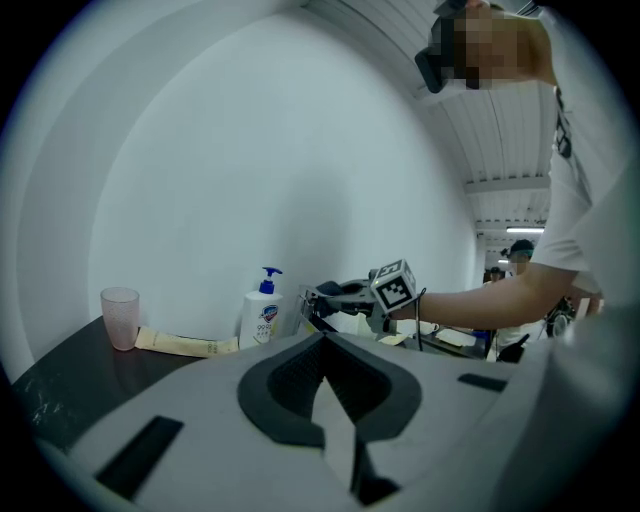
**Question:** What's the depth of the spot at x=316, y=179 in this frame?
**Answer:** 43 centimeters

**Question:** How far is the spot at x=356, y=119 from me, looking through this camera?
**Answer:** 51 centimeters

**Question:** Work out how far the spot at x=324, y=314 is from the camera's viewpoint.
**Answer:** 34 centimeters

**Question:** How far off is the spot at x=332, y=316 from whoever took this picture?
**Answer:** 48 centimeters

**Question:** How far is the spot at x=269, y=309 from where the picture was taken?
**Answer:** 29 centimeters

**Question:** Need depth of the spot at x=415, y=156 from the camera.
**Answer:** 81 centimeters

